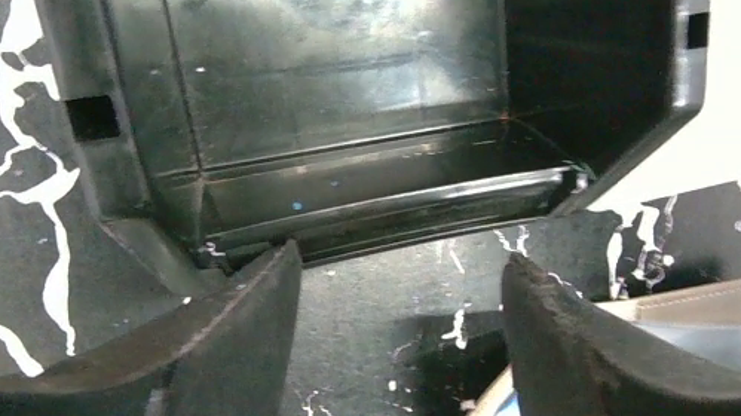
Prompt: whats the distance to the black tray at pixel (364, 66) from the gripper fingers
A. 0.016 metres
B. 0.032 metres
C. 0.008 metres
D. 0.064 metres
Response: D

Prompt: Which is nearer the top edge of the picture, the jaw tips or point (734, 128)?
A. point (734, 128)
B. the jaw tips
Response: A

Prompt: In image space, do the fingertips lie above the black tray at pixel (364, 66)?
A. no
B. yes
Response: A

